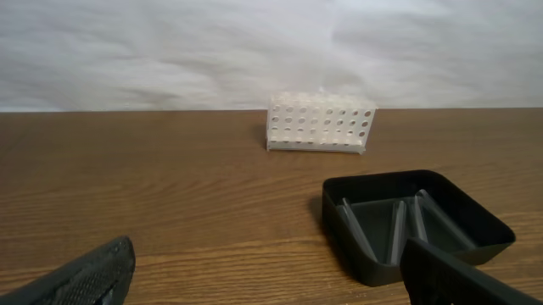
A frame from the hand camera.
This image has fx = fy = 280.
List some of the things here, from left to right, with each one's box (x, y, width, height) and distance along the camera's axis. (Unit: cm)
1. white test tube rack: [266, 93, 111, 61], 47.6 cm
2. black plastic tray: [322, 170, 193, 116], 31.4 cm
3. clear plastic test tube: [337, 198, 41, 64], 36.4 cm
4. clear plastic test tube: [388, 201, 18, 64], 33.1 cm
5. clear plastic test tube: [410, 196, 18, 46], 35.2 cm

